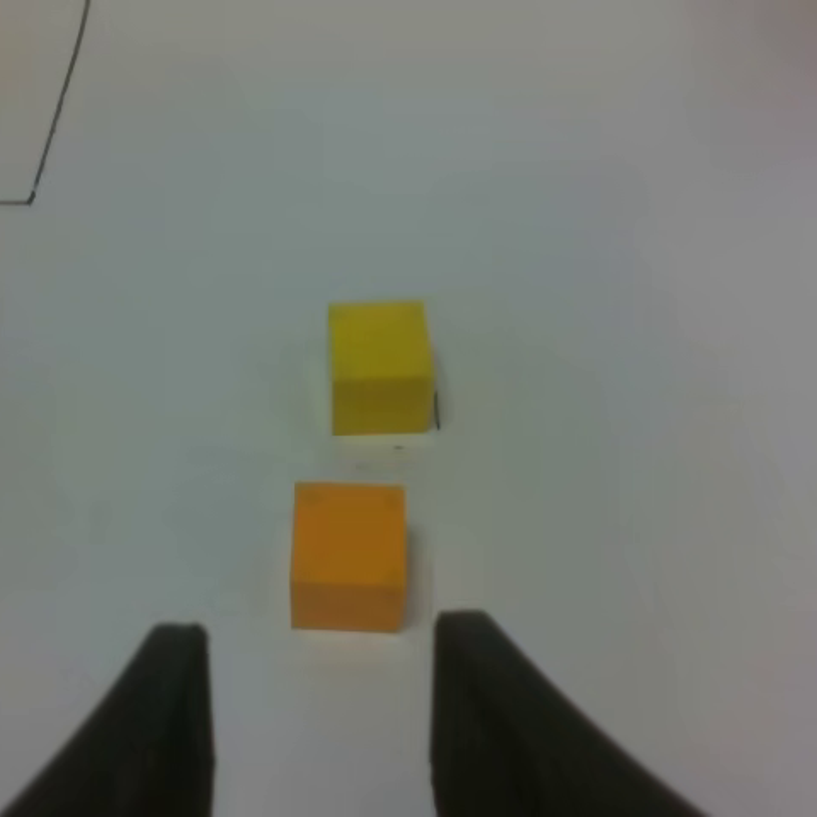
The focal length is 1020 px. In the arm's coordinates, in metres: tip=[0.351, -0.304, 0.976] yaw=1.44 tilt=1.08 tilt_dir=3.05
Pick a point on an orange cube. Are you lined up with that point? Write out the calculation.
Orange cube: pixel (351, 552)
Where the gripper would land, going straight down: below the image
Gap right in the image ≈ 0.009 m
Gap up in the image ≈ 0.138 m
Image right, in the arm's axes = (cos(yaw), sin(yaw)) = (cos(1.44), sin(1.44)) = (0.130, 0.991)
Image up, in the arm's axes = (-sin(yaw), cos(yaw)) = (-0.991, 0.130)
Move = gap right × image right + gap up × image up = 0.009 × (0.130, 0.991) + 0.138 × (-0.991, 0.130) = (-0.136, 0.027) m
Goal = tip + move = (0.351, -0.304) + (-0.136, 0.027) = (0.215, -0.277) m
Distance to move = √((-0.136)² + 0.027²) = 0.139 m
Lined up (within 0.02 m)? 0.139 ≥ 0.02, so no
